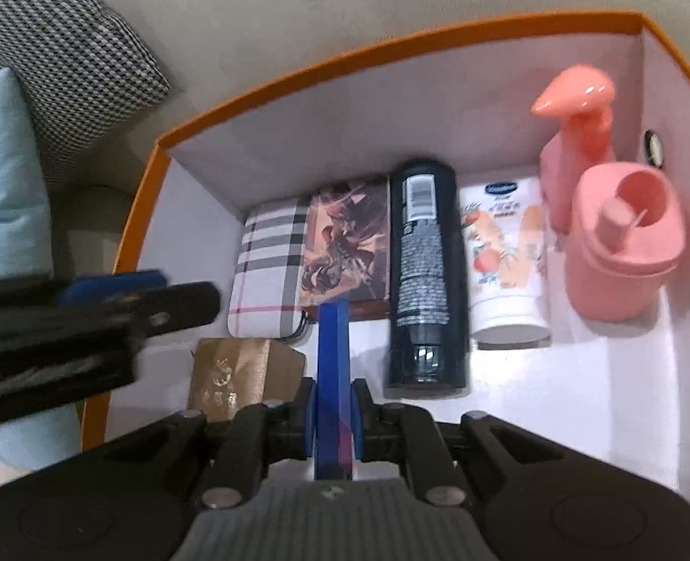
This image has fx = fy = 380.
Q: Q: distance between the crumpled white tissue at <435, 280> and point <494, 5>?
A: I can't tell, because I don't see any crumpled white tissue.
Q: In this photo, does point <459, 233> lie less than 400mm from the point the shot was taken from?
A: Yes
